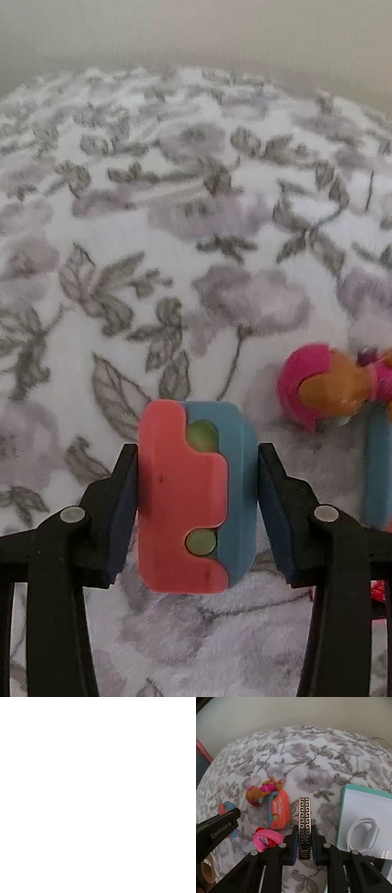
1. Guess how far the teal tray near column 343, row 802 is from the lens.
~12.4 cm.
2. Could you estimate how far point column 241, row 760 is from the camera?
~30.6 cm.
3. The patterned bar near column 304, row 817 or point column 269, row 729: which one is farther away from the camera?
Point column 269, row 729.
